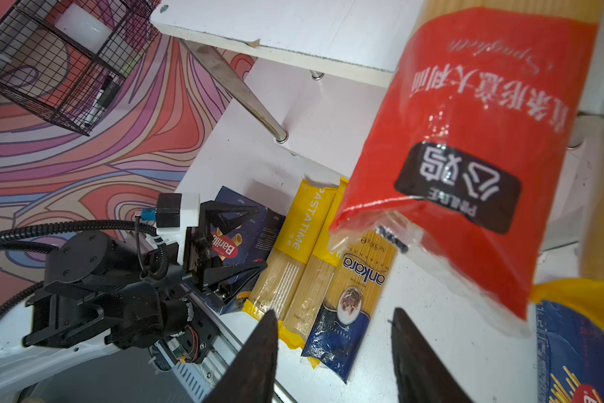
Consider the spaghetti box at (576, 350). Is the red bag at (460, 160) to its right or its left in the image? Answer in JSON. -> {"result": "left"}
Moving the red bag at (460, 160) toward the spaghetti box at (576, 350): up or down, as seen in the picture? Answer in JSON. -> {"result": "down"}
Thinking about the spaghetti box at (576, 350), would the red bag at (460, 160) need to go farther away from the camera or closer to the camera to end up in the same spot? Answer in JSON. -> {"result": "farther"}
